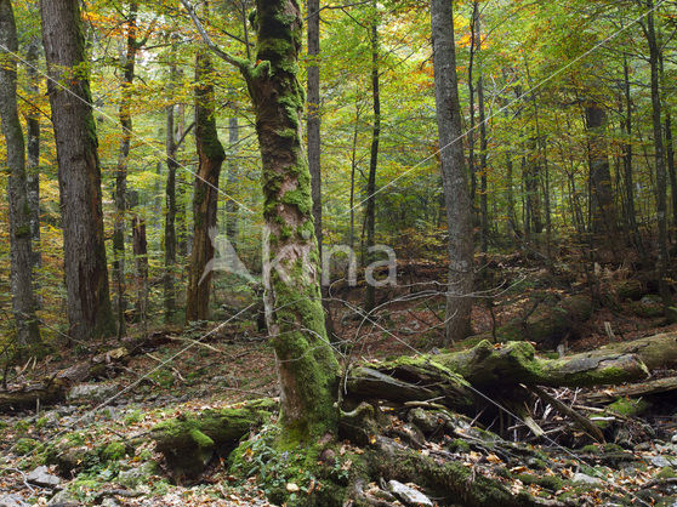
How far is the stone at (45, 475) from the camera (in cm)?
371.3
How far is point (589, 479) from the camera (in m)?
3.000
